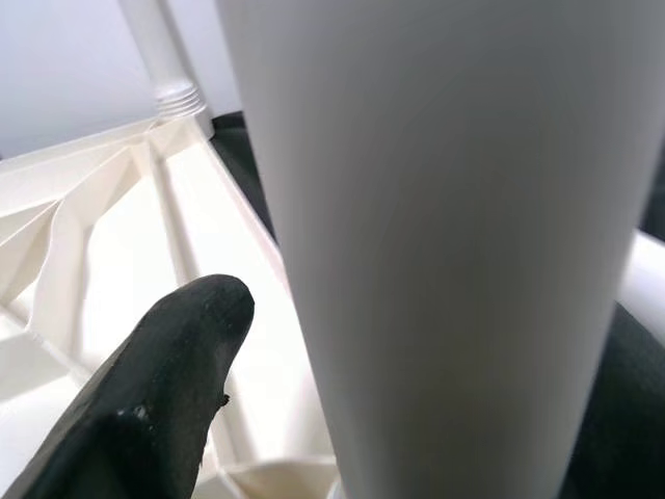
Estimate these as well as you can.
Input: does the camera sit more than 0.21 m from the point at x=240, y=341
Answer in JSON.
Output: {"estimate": false}
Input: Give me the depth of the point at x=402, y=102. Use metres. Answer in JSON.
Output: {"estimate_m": 0.040}
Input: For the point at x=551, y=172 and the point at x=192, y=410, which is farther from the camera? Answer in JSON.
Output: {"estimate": "point at x=192, y=410"}
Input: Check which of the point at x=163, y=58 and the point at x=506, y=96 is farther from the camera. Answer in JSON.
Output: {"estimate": "point at x=163, y=58"}
